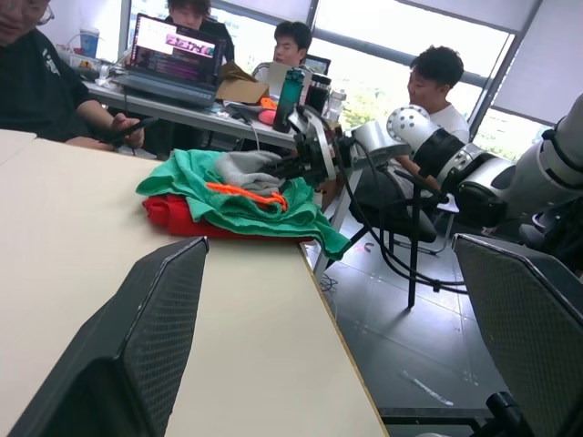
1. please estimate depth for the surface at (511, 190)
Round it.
Roughly 0.39 meters
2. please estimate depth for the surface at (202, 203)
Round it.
Roughly 0.46 meters
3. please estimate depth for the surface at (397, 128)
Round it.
Roughly 0.49 meters
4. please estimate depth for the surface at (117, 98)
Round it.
Roughly 1.00 meters
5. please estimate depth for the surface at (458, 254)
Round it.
Roughly 0.10 meters
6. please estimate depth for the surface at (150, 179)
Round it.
Roughly 0.49 meters
